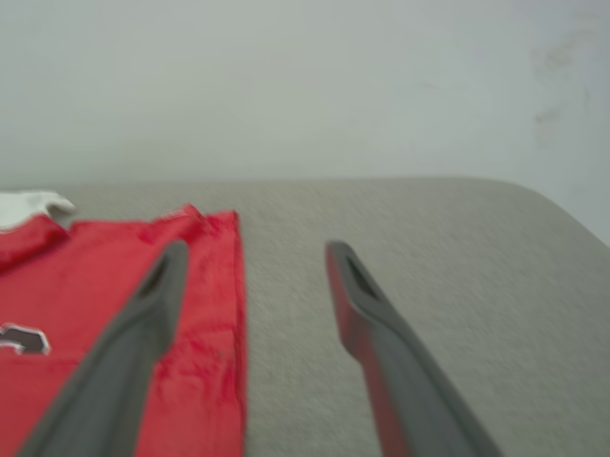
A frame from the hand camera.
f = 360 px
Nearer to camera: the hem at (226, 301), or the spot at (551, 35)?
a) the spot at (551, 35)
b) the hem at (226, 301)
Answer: b
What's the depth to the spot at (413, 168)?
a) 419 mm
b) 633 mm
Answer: b
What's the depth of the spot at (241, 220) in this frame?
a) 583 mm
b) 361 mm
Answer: b
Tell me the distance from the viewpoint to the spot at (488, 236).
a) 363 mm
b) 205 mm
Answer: a
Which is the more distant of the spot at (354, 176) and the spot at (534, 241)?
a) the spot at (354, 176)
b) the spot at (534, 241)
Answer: a
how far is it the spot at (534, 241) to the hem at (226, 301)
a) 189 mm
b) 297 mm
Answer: b
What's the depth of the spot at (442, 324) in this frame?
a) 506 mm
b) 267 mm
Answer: b
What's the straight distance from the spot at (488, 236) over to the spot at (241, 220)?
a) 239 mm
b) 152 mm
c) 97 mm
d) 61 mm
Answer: a
